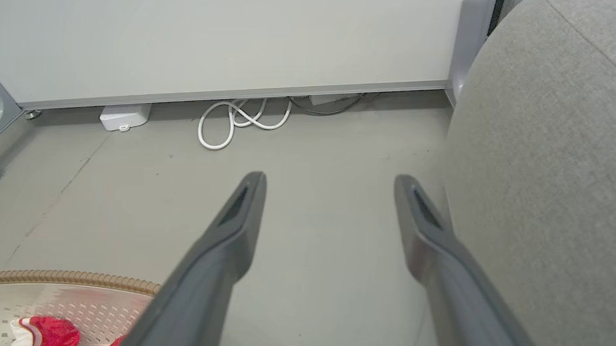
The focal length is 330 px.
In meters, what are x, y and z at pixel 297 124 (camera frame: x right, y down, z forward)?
(-0.022, -0.104, 0.694)

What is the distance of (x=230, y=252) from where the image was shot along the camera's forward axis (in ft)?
0.264

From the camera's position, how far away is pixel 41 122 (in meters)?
0.817

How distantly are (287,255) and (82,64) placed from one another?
0.554 metres

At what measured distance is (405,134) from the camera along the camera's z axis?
0.630m

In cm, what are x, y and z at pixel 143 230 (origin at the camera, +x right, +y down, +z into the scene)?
(-26.8, 9.4, 55.1)

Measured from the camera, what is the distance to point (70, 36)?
60.8 cm

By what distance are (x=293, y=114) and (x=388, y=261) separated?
1.291 feet

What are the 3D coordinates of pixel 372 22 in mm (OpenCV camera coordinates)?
(109, -257, 540)

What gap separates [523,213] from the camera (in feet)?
0.634

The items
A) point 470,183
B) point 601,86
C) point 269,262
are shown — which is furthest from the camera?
point 269,262

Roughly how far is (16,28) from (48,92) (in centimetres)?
14.0

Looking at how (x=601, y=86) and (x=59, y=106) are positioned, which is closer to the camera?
(x=601, y=86)

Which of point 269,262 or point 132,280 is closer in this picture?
point 132,280

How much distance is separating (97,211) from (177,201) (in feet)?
0.465

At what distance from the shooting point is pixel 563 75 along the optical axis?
18.4 centimetres

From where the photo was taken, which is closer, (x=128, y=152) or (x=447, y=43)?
(x=447, y=43)

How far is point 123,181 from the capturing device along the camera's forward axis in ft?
2.090

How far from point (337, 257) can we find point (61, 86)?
2.196 ft

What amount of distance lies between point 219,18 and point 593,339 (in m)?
0.612

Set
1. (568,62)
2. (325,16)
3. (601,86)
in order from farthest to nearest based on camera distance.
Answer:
(325,16), (568,62), (601,86)

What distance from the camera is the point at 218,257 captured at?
0.252 ft

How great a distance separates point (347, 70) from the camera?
61.0 cm
